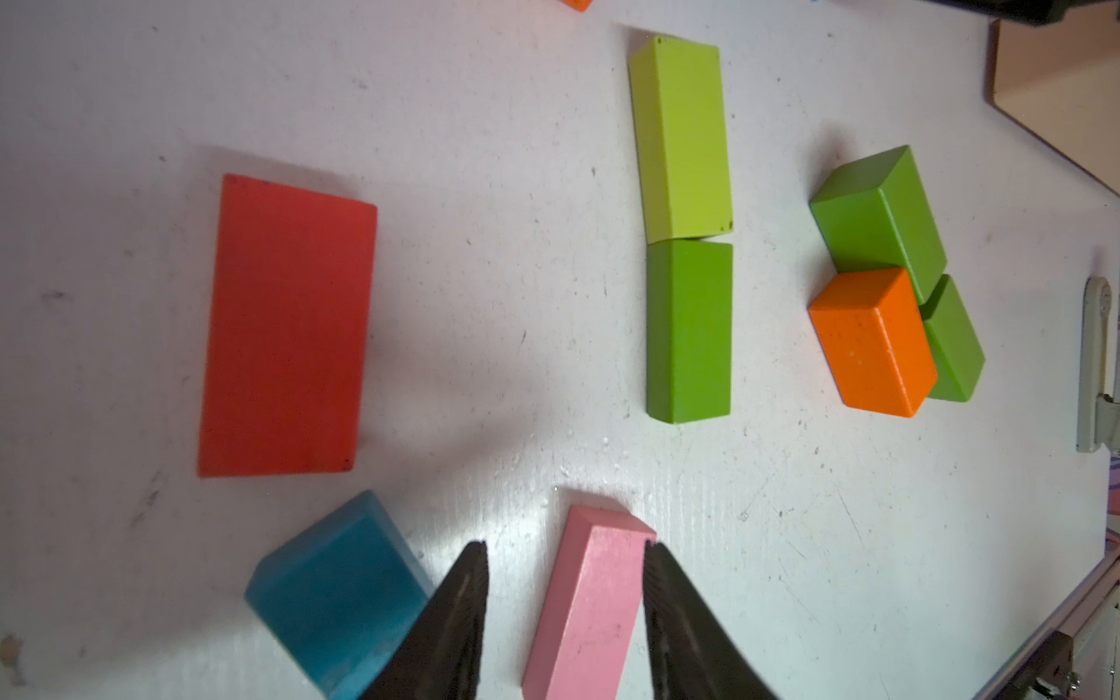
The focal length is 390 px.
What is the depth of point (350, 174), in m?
0.103
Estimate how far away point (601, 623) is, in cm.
12.7
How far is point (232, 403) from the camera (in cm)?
8.5
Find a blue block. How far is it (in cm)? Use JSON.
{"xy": [340, 591], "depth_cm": 9.6}
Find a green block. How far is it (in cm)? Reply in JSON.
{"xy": [872, 212], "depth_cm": 16.6}
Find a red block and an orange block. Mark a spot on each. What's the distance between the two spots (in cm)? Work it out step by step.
Red block: at (293, 268), depth ≈ 8.9 cm
Orange block: at (865, 314), depth ≈ 16.6 cm
Offset in the image plane ≈ 18.9 cm
Depth offset = 16.6 − 8.9 = 7.7 cm
Distance = √(offset in the image plane² + depth offset²) = √(18.9² + 7.7²) = 20.4 cm
